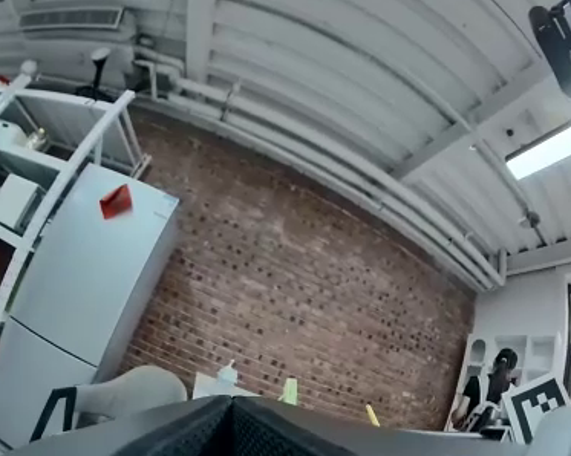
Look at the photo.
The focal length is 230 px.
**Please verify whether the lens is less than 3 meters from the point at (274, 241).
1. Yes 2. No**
1

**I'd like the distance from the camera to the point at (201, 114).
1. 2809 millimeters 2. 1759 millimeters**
2

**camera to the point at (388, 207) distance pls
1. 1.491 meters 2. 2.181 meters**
2

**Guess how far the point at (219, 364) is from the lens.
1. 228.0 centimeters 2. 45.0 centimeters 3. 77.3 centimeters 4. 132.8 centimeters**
4

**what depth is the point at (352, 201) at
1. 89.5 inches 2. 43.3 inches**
1

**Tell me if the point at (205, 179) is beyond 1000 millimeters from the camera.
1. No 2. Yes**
2

